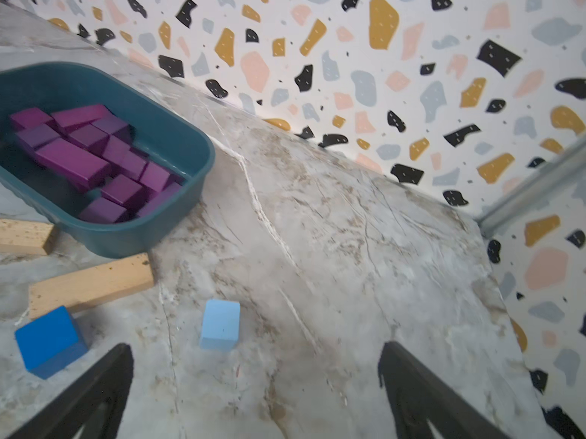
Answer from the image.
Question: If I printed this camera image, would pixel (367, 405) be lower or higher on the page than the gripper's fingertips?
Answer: lower

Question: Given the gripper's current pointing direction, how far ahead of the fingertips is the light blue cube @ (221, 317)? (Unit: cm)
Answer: roughly 8.7 cm

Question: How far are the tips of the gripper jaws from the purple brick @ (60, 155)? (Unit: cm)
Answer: roughly 26.9 cm

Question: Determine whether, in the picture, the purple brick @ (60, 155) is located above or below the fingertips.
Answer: above

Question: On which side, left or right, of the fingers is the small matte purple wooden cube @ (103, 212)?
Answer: left

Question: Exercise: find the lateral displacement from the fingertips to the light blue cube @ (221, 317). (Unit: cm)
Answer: left: 3.1 cm

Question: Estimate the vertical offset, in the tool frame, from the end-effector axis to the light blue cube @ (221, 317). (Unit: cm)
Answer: down: 7.7 cm

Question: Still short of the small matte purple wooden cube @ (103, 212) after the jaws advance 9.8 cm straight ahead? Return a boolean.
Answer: true

